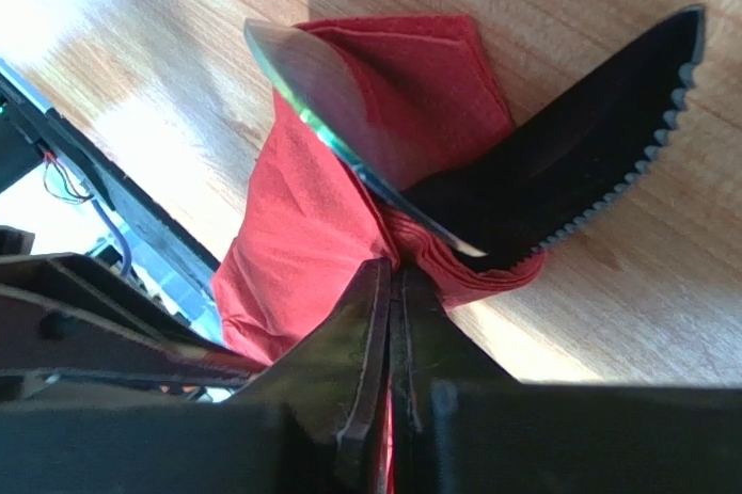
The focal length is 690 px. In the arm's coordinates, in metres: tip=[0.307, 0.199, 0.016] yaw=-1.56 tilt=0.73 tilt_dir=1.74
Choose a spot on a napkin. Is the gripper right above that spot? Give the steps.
Napkin: pixel (303, 238)
Where the gripper would land: (414, 247)
Offset right in the image ≈ -0.021 m
Offset up in the image ≈ -0.002 m
Image right, in the arm's axes = (cos(yaw), sin(yaw)) = (cos(-1.56), sin(-1.56)) = (0.011, -1.000)
Image up, in the arm's axes = (-sin(yaw), cos(yaw)) = (1.000, 0.011)
Move = offset right × image right + offset up × image up = -0.021 × (0.011, -1.000) + (-0.002) × (1.000, 0.011) = (-0.002, 0.021) m
New position = tip + move = (0.307, 0.199) + (-0.002, 0.021) = (0.305, 0.220) m
Distance to move = √((-0.002)² + 0.021²) = 0.021 m
Lined up (within 0.02 m)? 0.021 ≥ 0.02, so no
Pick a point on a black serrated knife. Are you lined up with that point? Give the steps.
Black serrated knife: pixel (590, 142)
Where the gripper would land: (414, 247)
Offset right in the image ≈ 0.032 m
Offset up in the image ≈ 0.070 m
Image right, in the arm's axes = (cos(yaw), sin(yaw)) = (cos(-1.56), sin(-1.56)) = (0.011, -1.000)
Image up, in the arm's axes = (-sin(yaw), cos(yaw)) = (1.000, 0.011)
Move = offset right × image right + offset up × image up = 0.032 × (0.011, -1.000) + 0.070 × (1.000, 0.011) = (0.070, -0.031) m
New position = tip + move = (0.307, 0.199) + (0.070, -0.031) = (0.377, 0.168) m
Distance to move = √(0.070² + (-0.031)²) = 0.077 m
Lined up (within 0.02 m)? 0.077 ≥ 0.02, so no
